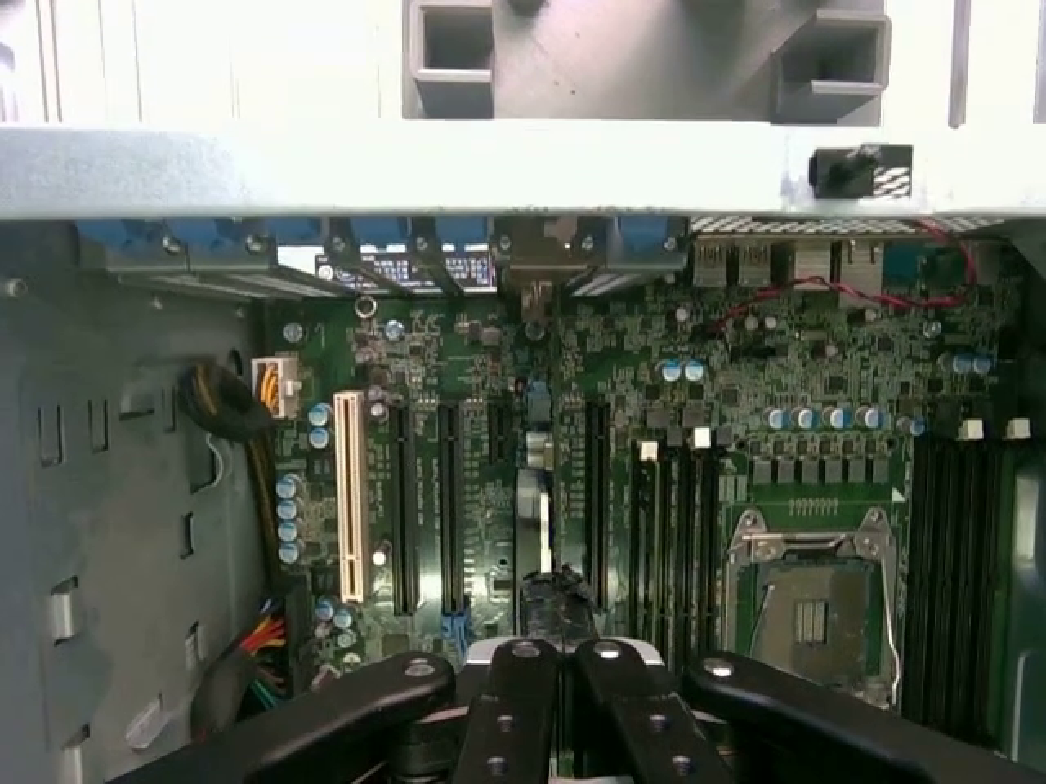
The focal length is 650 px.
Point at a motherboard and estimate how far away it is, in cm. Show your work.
Position in the image: (716, 440)
Opposite edges: (278, 481), (1002, 471)
Size in the image = sqrt((1002 - 278)^2 + (481 - 471)^2) = 724 px
Physical size: about 30.8 cm
Distance from the camera = focal length * physical size / size in the image = 650 * 30.8 / 724 = 27.7 cm
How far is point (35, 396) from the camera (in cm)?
14.4
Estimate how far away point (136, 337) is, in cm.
18.3
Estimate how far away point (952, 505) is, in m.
0.279
